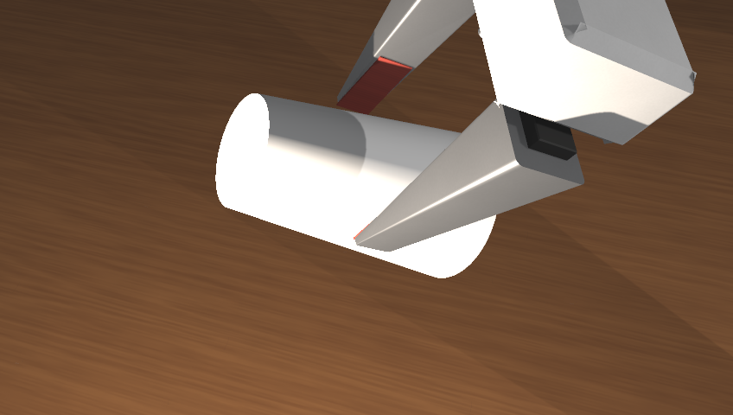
what depth is the spot at pixel column 12, row 383 at
A: 170.6 cm
B: 38.0 cm
C: 17.9 cm
D: 80.5 cm
=> D
Hey, which is nearer the camera, the cup at column 335, row 176 or the spot at pixel column 583, row 365?
A: the spot at pixel column 583, row 365
B: the cup at column 335, row 176
=> B
Say the depth of the spot at pixel column 615, row 130.
A: 31.3 cm
B: 21.0 cm
C: 46.5 cm
=> A
